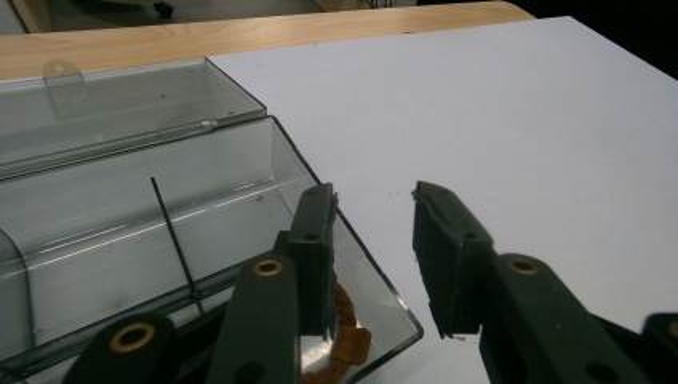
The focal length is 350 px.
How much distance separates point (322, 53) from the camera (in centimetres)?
30.4

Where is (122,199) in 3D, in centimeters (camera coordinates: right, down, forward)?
(-10.1, 0.4, 16.2)

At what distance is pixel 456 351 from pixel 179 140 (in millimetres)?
159

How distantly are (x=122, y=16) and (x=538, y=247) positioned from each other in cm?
167.1

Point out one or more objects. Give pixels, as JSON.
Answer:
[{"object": "clear box", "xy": [144, 216]}]

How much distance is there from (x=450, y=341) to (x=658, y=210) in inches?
8.17

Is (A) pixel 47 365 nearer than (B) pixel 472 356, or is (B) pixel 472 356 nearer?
(A) pixel 47 365

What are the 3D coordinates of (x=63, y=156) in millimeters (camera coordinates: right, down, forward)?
(-110, -14, 138)

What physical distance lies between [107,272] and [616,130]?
0.398 meters

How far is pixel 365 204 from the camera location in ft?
0.666

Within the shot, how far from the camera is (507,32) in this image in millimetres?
410

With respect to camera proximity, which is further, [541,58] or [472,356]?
[541,58]

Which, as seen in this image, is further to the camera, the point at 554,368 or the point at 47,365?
the point at 47,365

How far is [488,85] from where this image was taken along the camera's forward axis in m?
0.321

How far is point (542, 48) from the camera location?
0.398 meters

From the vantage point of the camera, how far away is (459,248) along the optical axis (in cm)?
7.1

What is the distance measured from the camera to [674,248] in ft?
0.740

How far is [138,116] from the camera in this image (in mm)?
214
